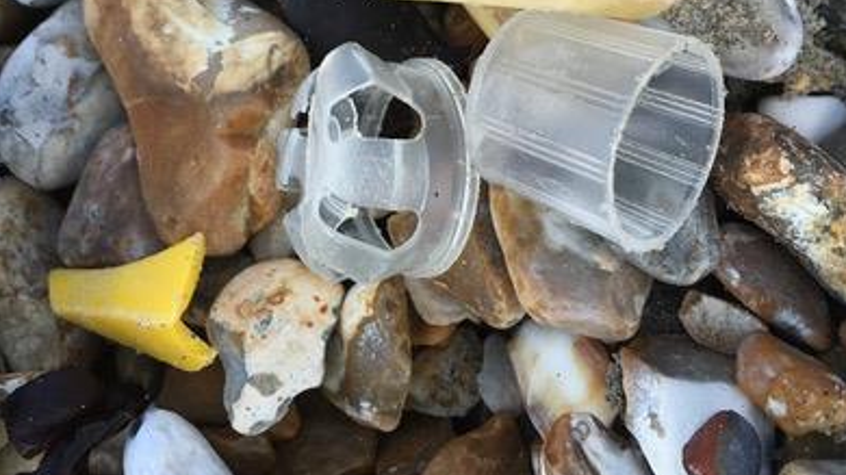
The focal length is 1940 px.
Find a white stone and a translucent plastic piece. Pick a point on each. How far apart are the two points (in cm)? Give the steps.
White stone: at (272, 339), depth ≈ 25.4 cm
Translucent plastic piece: at (597, 122), depth ≈ 24.1 cm
Difference across the image ≈ 5.1 cm
Depth difference = 25.4 - 24.1 = 1.3 cm
Straight-line distance = √(difference across the image² + depth difference²) = √(5.1² + 1.3²) = 5.3 cm
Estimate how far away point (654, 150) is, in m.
0.25
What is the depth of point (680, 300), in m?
0.25
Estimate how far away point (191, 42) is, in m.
0.27
